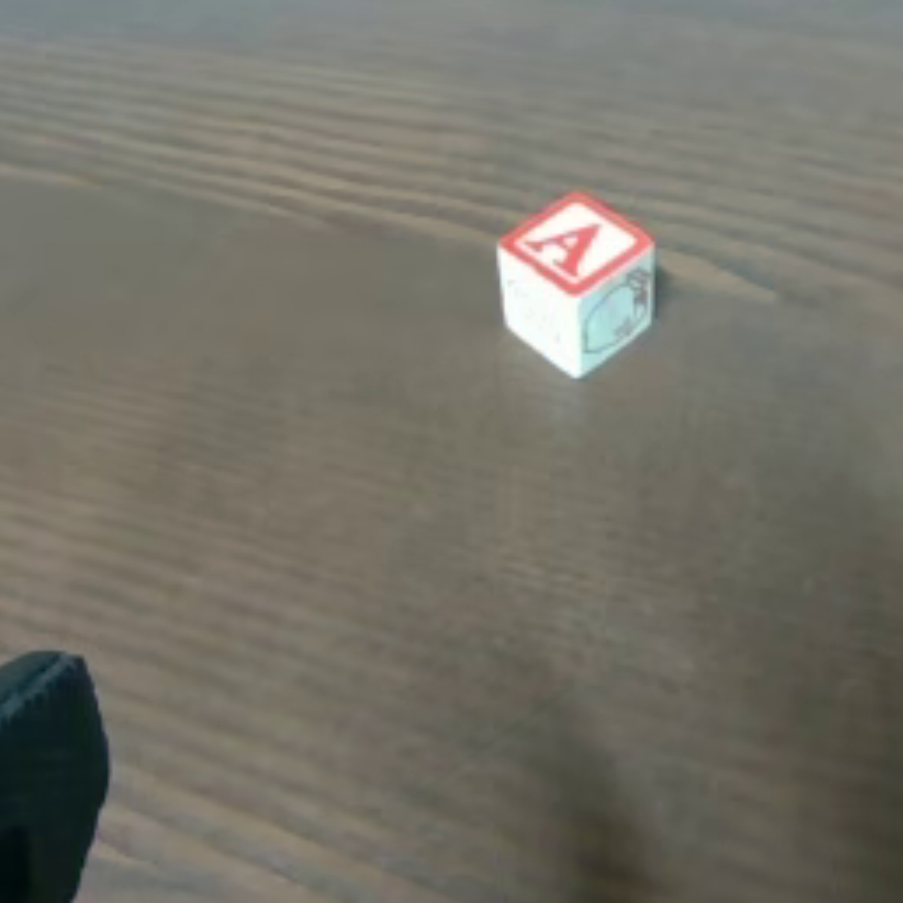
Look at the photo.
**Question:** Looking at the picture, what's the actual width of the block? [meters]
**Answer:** 0.046

